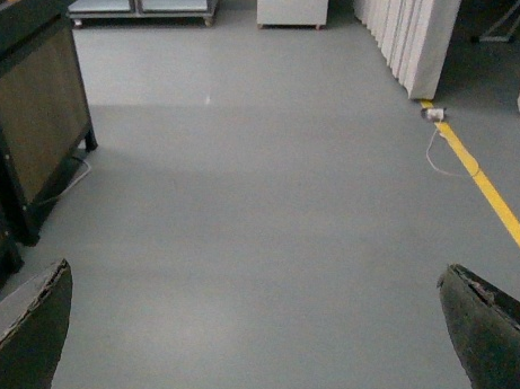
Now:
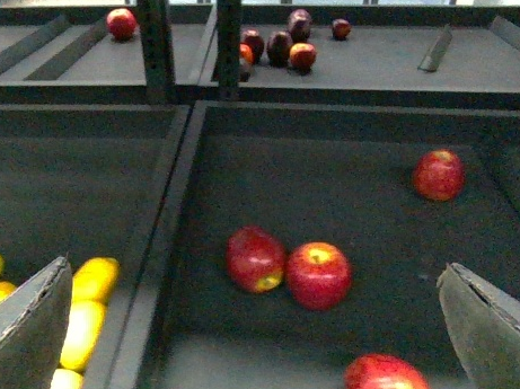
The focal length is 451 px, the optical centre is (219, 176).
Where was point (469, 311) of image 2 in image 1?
on the gripper
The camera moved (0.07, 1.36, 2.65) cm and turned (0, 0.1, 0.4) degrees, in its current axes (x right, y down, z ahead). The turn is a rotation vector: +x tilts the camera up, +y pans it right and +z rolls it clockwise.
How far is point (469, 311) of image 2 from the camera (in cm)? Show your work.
In image 1: it moves with the camera, so can't triangulate
Estimated depth ≈ 9.0 cm
